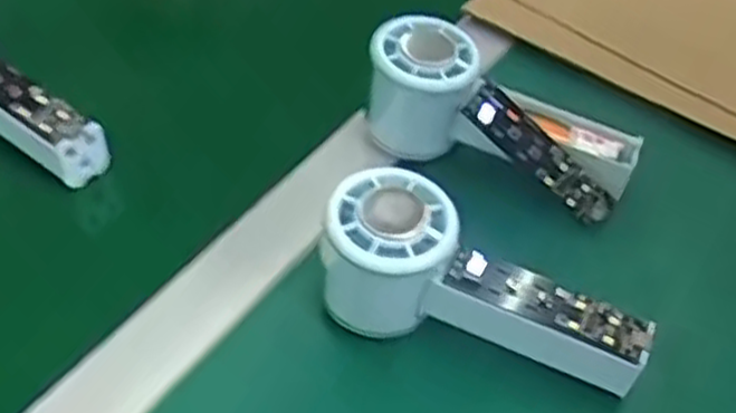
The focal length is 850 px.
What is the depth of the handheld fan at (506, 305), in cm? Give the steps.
Endpoints: (318, 244), (655, 324)
Actual size ~ 15.7 cm
Apparent size = sqrt((655 - 318)**2 + (324 - 244)**2) = 346 px
Distance from the camera = focal length * actual size / apparent size = 850 * 15.7 / 346 = 38.6 cm
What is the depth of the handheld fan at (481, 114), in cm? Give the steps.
Endpoints: (371, 71), (637, 164)
Actual size ~ 15.2 cm
Apparent size = sqrt((637 - 371)**2 + (164 - 71)**2) = 282 px
Distance from the camera = focal length * actual size / apparent size = 850 * 15.2 / 282 = 45.8 cm
